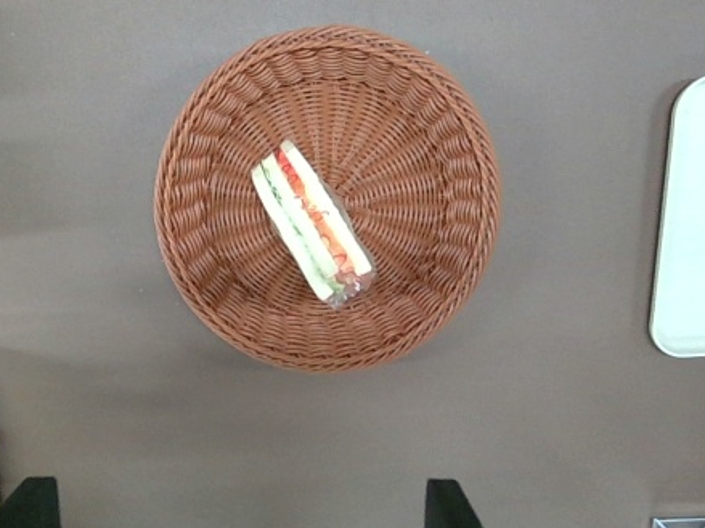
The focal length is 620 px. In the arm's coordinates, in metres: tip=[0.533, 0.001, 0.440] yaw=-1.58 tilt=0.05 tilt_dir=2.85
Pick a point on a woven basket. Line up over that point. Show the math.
Woven basket: at (383, 124)
Spot straight below the gripper: (283, 249)
Offset right in the image ≈ 0.091 m
Offset up in the image ≈ 0.112 m
Image right, in the arm's axes = (cos(yaw), sin(yaw)) = (cos(-1.58), sin(-1.58)) = (-0.009, -1.000)
Image up, in the arm's axes = (-sin(yaw), cos(yaw)) = (1.000, -0.009)
Move = offset right × image right + offset up × image up = 0.091 × (-0.009, -1.000) + 0.112 × (1.000, -0.009) = (0.111, -0.092) m
New position = tip + move = (0.533, 0.001) + (0.111, -0.092) = (0.644, -0.091) m
Distance to move = √(0.111² + (-0.092)²) = 0.144 m
Lined up before the move (within 0.02 m)? 0.144 ≥ 0.02, so no
